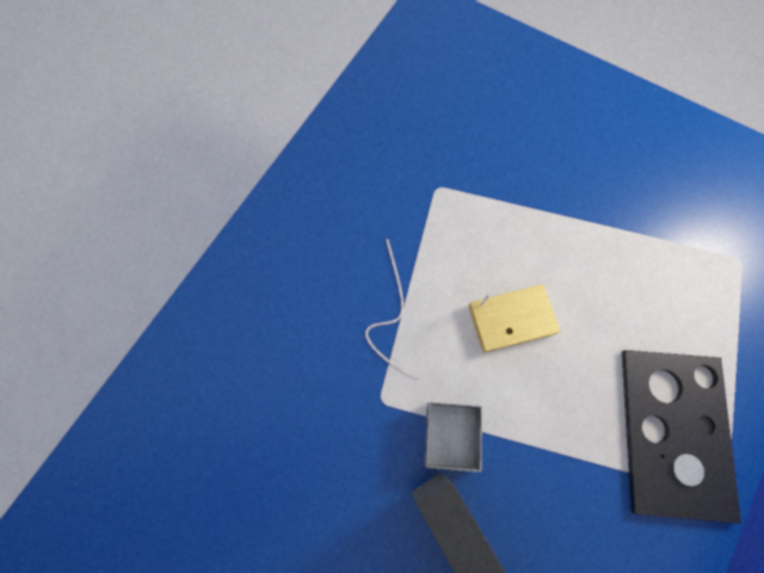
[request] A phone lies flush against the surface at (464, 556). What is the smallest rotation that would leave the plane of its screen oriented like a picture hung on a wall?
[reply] 90 deg
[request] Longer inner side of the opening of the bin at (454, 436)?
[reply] 7.7 centimeters
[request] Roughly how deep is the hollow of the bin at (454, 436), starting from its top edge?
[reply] 4.3 centimeters
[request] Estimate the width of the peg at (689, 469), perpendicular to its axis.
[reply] 3.8 centimeters
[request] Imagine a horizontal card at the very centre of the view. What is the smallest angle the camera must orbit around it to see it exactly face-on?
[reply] 16 deg
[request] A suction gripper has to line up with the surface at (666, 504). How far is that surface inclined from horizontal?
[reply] 0 deg
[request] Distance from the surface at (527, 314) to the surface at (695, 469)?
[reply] 28.9 centimeters
